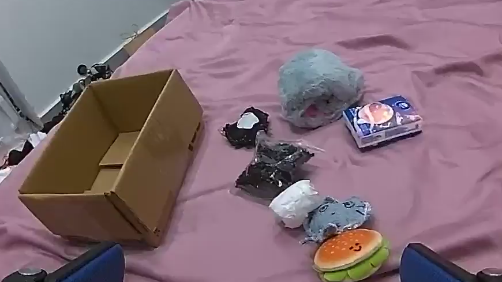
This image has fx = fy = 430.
Suppose the image is cut down the middle and the two halves trade places. Would the burger plush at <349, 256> then sit in the left-hand half?
Answer: yes
If the items were numbered upward starting from the bottom of the picture, which of the burger plush or the grey-blue plush toy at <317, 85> gets the larger number?
Answer: the grey-blue plush toy
Should a planner that only sees the right half of the picture be able to grasp the burger plush?
Answer: yes
Suppose the length of the burger plush minus the length of the box at <131, 189> came out below zero. Must something have gone wrong?
Answer: no
If I push the box at <131, 189> from its right side, will it move toward the centre or away from the centre of the photo?
Answer: away from the centre
Which side of the photo, bottom or top, should a crop start from so that the grey-blue plush toy disappears before the burger plush?
Answer: top
